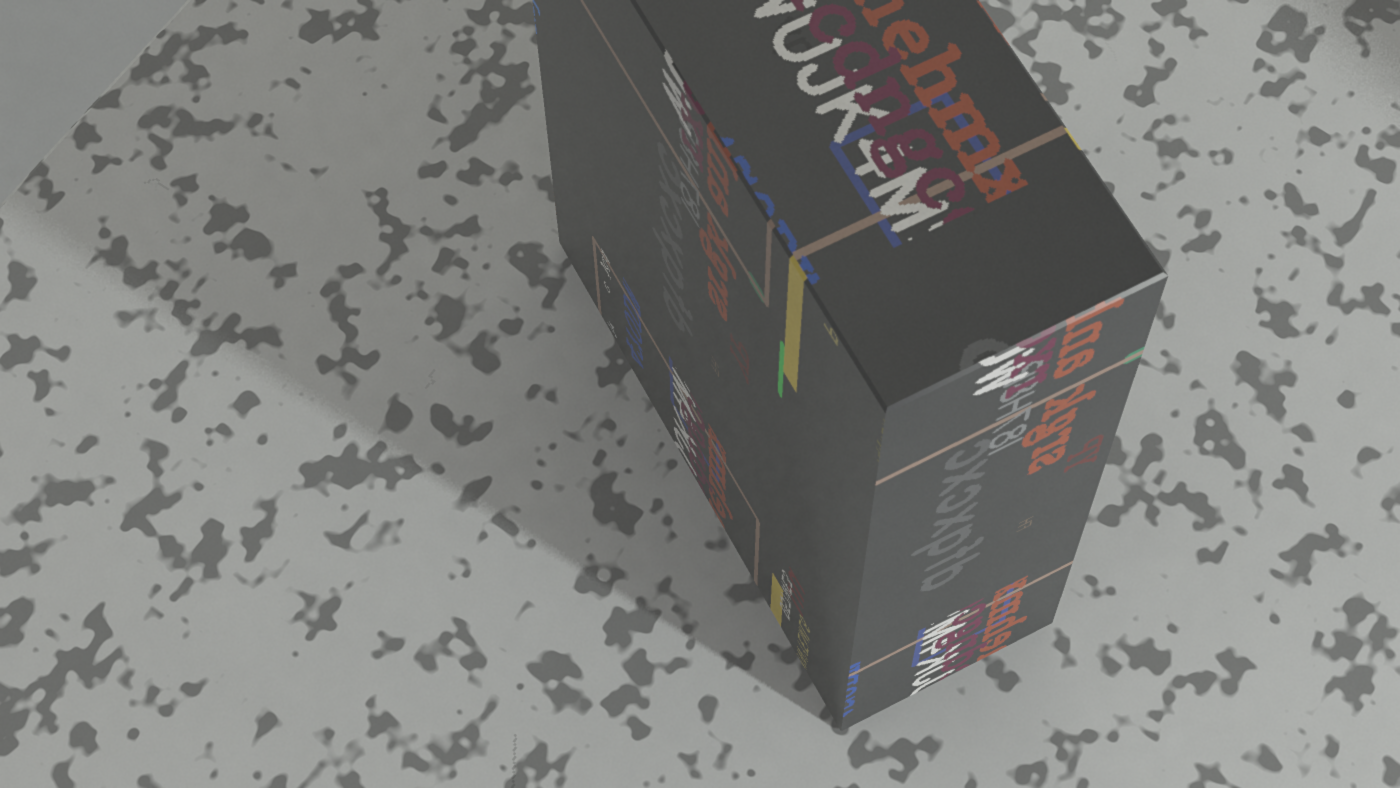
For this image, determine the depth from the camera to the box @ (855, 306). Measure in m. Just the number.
0.502
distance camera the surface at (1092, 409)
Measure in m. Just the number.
0.550
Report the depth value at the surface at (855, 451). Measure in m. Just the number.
0.526
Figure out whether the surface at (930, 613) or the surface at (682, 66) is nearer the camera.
surface at (682, 66)
